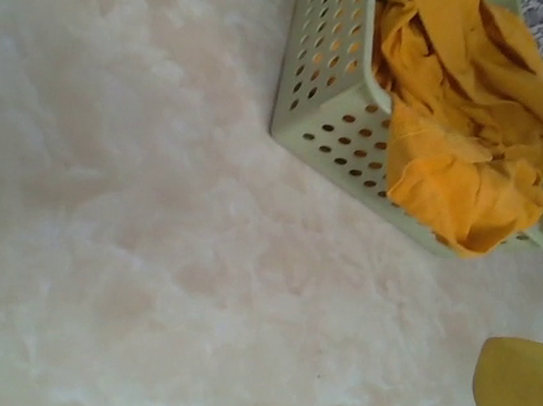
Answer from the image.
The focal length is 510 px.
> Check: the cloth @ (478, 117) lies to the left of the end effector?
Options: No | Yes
No
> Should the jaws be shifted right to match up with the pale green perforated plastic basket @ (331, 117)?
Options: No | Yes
Yes
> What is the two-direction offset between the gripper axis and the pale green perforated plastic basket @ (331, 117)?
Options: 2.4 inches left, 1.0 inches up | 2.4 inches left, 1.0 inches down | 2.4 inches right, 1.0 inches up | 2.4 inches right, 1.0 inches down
2.4 inches right, 1.0 inches down
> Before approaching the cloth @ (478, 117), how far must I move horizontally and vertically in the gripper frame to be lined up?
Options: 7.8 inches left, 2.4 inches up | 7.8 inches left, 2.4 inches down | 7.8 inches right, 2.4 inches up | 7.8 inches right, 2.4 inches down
7.8 inches right, 2.4 inches down
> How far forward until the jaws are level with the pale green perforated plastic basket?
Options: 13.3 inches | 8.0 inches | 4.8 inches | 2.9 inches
8.0 inches
